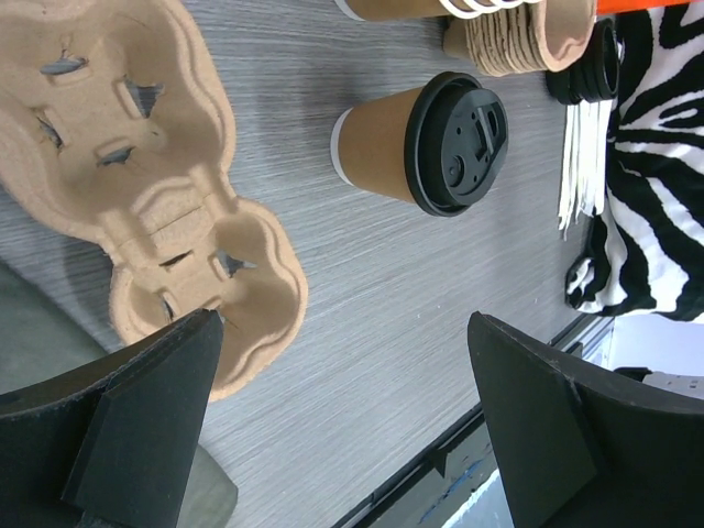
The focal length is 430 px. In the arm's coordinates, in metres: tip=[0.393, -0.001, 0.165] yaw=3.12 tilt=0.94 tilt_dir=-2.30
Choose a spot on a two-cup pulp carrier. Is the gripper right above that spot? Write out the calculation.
Two-cup pulp carrier: at (142, 166)
Spot straight below the gripper: (178, 256)
Offset right in the image: about -0.021 m
Offset up in the image: about 0.053 m
Image right, in the arm's axes = (cos(yaw), sin(yaw)) = (cos(3.12), sin(3.12)) = (-1.000, 0.022)
Image up, in the arm's axes = (-sin(yaw), cos(yaw)) = (-0.022, -1.000)
Move = offset right * image right + offset up * image up = -0.021 * (-1.000, 0.022) + 0.053 * (-0.022, -1.000) = (0.020, -0.053) m
New position = tip + move = (0.393, -0.001) + (0.020, -0.053) = (0.413, -0.054) m
Length of the move = sqrt(0.020^2 + (-0.053)^2) = 0.057 m
Lined up (within 0.02 m)? 0.057 >= 0.02, so no
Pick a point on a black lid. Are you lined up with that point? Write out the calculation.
Black lid: at (453, 142)
Spot straight below the gripper: (178, 256)
Offset right in the image: about 0.129 m
Offset up in the image: about 0.067 m
Image right, in the arm's axes = (cos(yaw), sin(yaw)) = (cos(3.12), sin(3.12)) = (-1.000, 0.022)
Image up, in the arm's axes = (-sin(yaw), cos(yaw)) = (-0.022, -1.000)
Move = offset right * image right + offset up * image up = 0.129 * (-1.000, 0.022) + 0.067 * (-0.022, -1.000) = (-0.130, -0.064) m
New position = tip + move = (0.393, -0.001) + (-0.130, -0.064) = (0.263, -0.065) m
Length of the move = sqrt((-0.130)^2 + (-0.064)^2) = 0.145 m
Lined up (within 0.02 m)? 0.145 >= 0.02, so no
